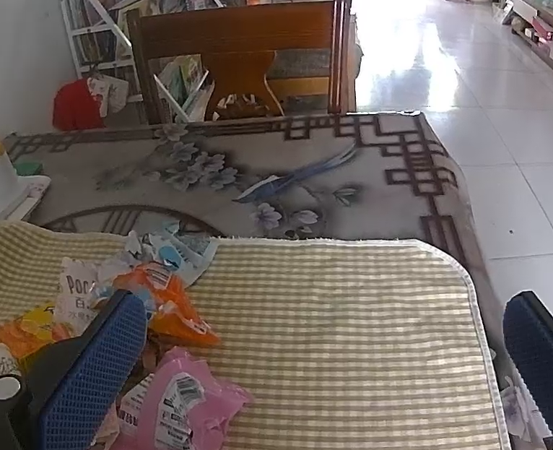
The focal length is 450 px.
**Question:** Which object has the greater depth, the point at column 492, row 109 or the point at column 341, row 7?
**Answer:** Farther: the point at column 492, row 109

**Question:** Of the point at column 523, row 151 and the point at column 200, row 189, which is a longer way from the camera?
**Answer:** My answer is the point at column 523, row 151.

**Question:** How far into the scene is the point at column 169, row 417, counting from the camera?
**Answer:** 301 mm or so.

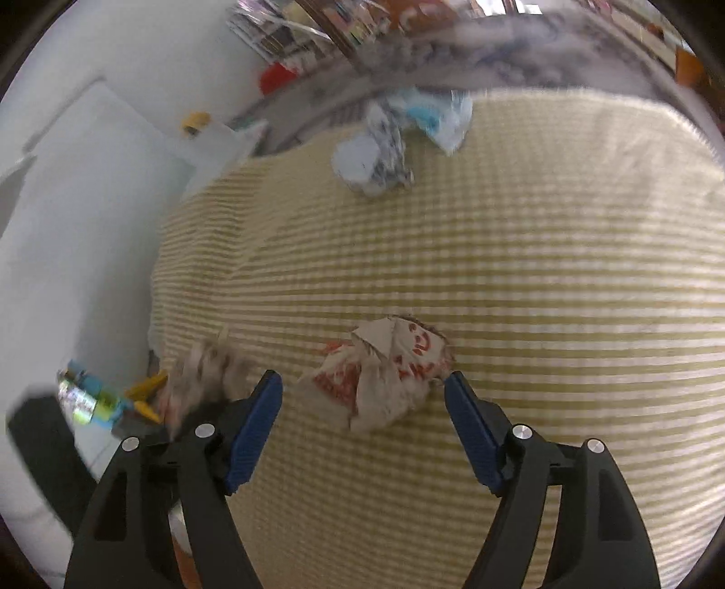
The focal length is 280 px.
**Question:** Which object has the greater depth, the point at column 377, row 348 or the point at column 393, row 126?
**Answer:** Farther: the point at column 393, row 126

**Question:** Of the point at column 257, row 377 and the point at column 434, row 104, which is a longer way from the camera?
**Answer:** My answer is the point at column 257, row 377.

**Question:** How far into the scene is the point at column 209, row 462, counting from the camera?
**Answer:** 61 mm or so.

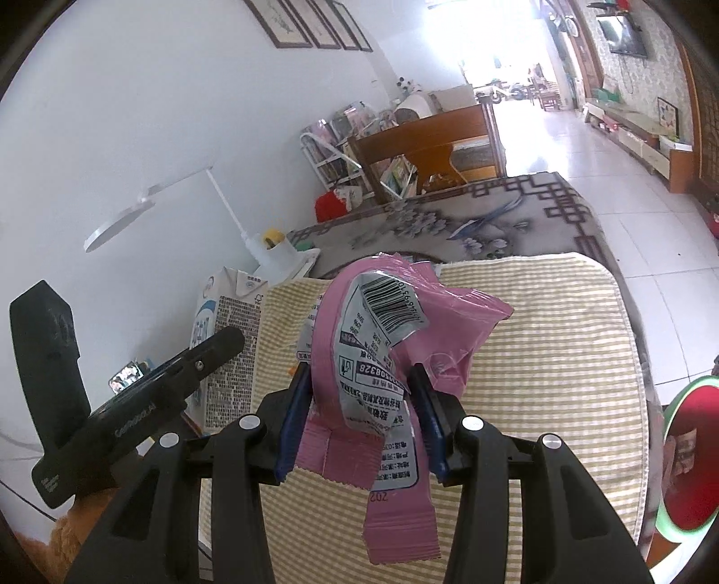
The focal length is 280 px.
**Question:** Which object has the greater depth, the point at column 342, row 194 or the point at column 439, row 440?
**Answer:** Farther: the point at column 342, row 194

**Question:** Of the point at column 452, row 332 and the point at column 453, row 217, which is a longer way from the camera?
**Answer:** My answer is the point at column 453, row 217.

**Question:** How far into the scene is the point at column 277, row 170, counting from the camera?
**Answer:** 954 mm or so.

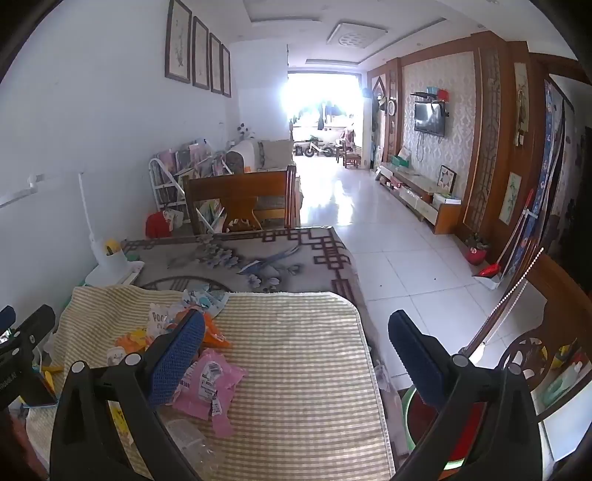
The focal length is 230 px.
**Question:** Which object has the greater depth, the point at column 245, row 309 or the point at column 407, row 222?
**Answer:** Farther: the point at column 407, row 222

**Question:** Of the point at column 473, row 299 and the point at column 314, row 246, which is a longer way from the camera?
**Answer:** My answer is the point at column 473, row 299.

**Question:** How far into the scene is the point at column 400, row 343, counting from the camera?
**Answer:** 95 mm or so.

